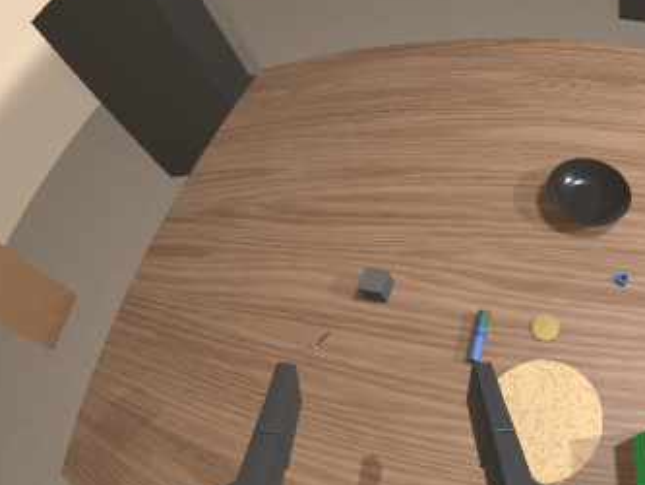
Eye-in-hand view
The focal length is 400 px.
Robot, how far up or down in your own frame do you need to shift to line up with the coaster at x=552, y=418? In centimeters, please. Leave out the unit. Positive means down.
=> 10.8
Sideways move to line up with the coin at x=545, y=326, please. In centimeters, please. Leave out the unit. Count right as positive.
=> 13.3
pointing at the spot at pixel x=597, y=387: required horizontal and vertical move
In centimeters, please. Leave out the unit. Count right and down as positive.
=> 16.7, 9.1
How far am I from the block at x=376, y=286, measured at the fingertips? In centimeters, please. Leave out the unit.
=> 20.1
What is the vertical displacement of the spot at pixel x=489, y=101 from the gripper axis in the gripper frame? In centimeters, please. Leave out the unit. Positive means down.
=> -9.3
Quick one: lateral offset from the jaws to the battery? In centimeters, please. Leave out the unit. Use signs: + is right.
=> 7.8
